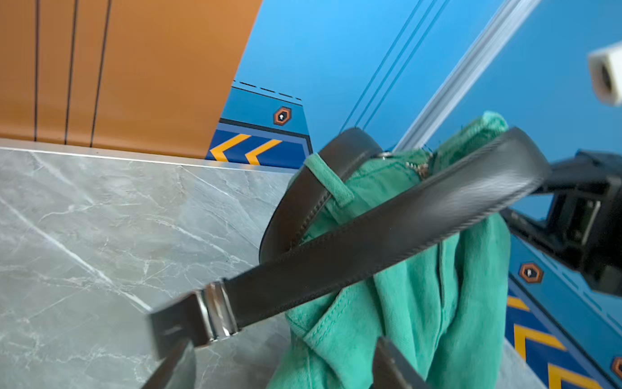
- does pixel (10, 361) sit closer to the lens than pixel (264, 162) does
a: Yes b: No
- a
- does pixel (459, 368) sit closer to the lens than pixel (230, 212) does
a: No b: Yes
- b
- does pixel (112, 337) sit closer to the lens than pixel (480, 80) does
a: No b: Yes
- b
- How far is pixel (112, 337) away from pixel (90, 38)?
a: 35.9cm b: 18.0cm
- a
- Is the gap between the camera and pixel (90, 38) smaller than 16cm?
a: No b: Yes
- a
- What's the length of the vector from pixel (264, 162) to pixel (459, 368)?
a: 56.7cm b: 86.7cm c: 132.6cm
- a
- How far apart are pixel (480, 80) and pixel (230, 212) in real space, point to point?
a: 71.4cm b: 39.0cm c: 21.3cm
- a
